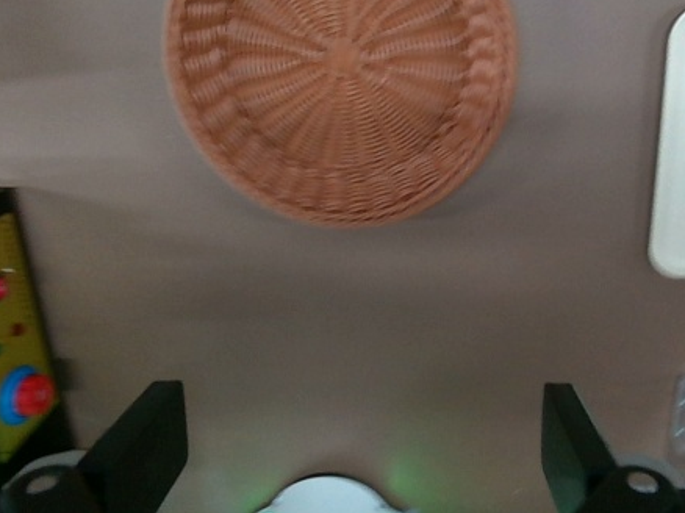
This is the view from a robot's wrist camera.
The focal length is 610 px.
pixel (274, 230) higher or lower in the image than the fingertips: higher
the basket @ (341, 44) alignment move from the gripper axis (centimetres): 5.0 to the left, then 12.4 up
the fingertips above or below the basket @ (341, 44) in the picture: below
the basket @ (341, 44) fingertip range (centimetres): 42.4
